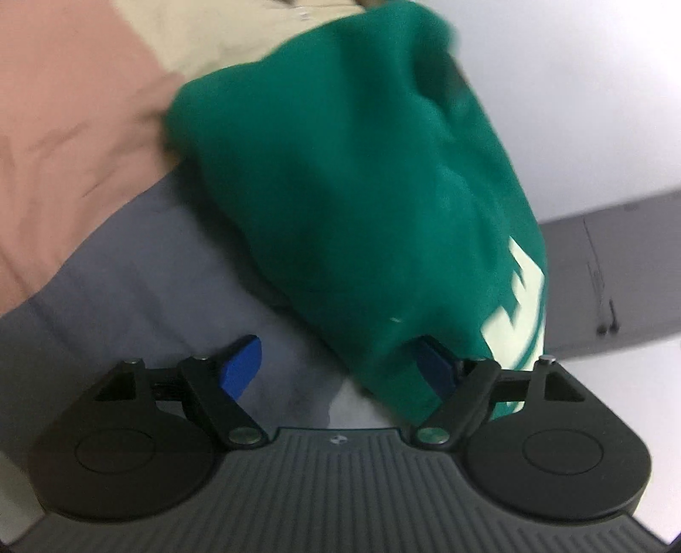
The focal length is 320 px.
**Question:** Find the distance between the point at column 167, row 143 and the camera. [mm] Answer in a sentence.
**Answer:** The point at column 167, row 143 sits 125 mm from the camera.

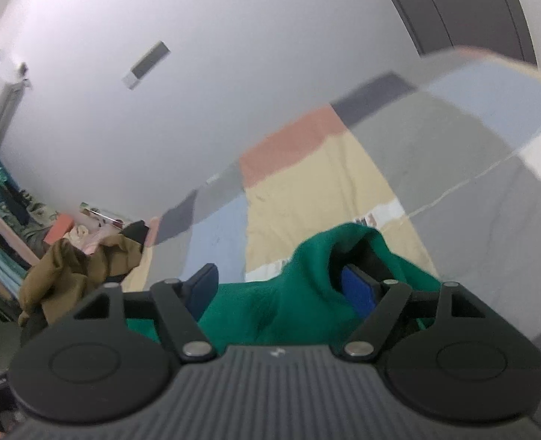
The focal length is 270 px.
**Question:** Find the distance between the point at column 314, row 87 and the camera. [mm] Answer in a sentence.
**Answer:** The point at column 314, row 87 sits 1506 mm from the camera.

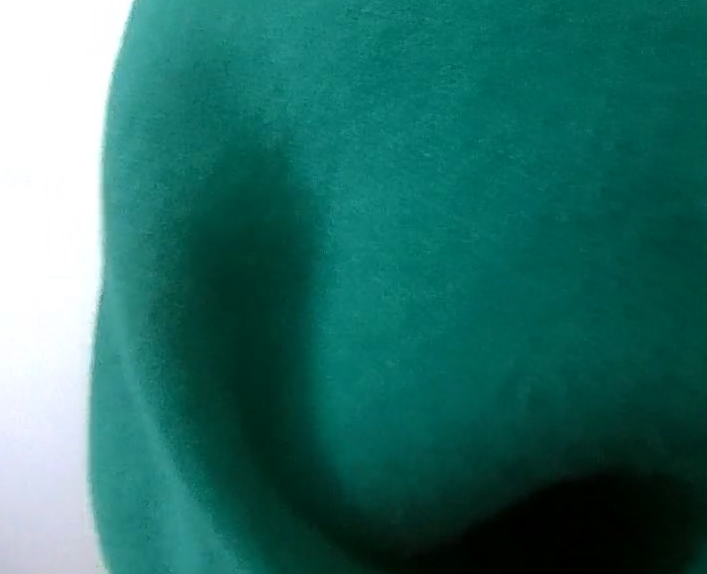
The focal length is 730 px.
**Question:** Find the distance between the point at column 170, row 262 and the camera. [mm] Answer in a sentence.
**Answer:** The point at column 170, row 262 sits 52 mm from the camera.

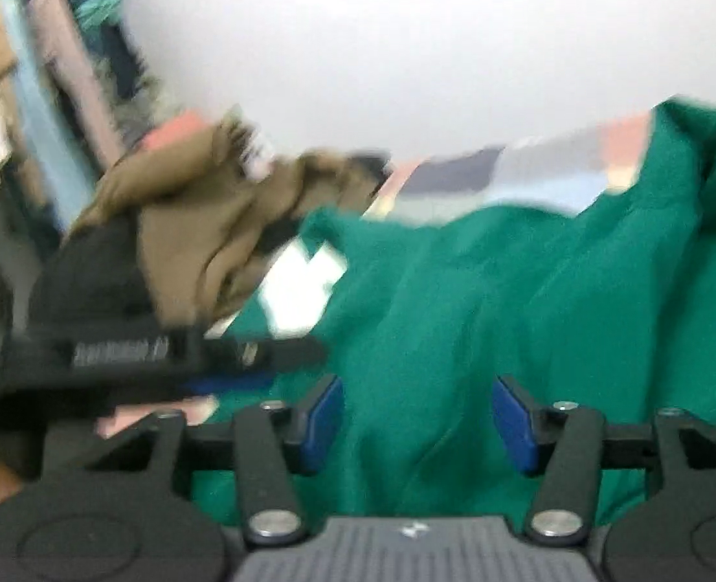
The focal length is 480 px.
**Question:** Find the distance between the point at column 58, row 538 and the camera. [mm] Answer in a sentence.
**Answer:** The point at column 58, row 538 sits 48 mm from the camera.

